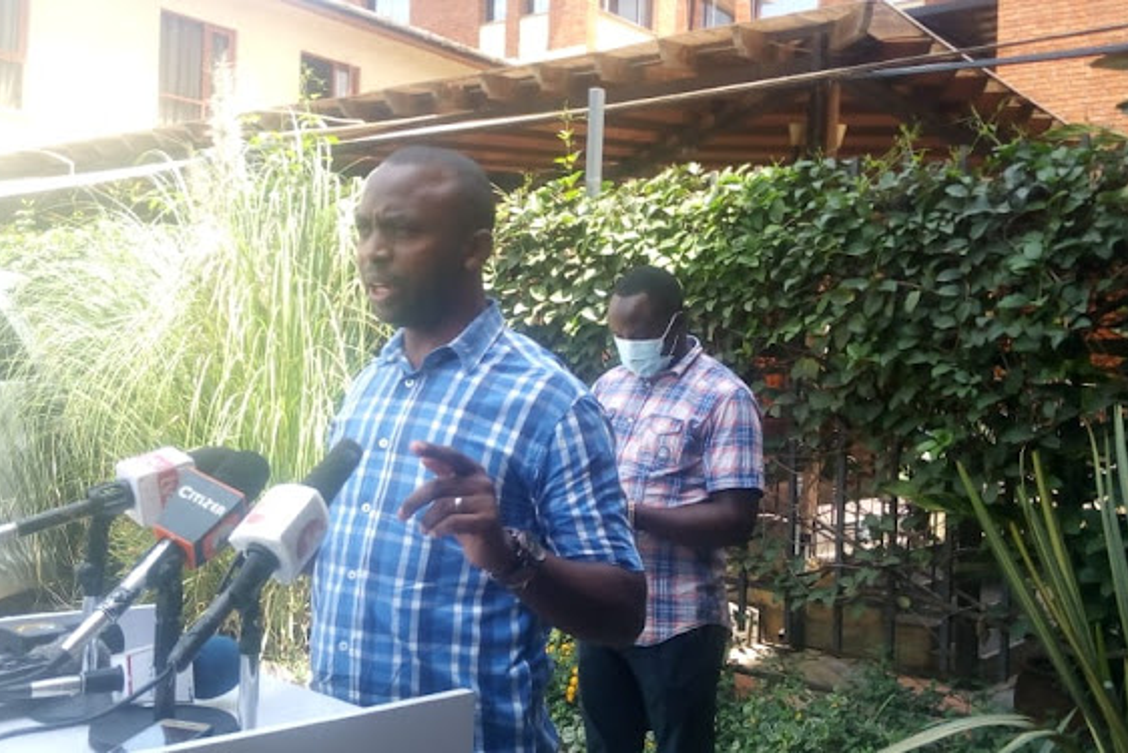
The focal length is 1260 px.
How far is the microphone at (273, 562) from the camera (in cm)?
141.6
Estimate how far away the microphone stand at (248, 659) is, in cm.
145.3
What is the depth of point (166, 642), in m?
1.556
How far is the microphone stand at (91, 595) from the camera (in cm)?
162.7
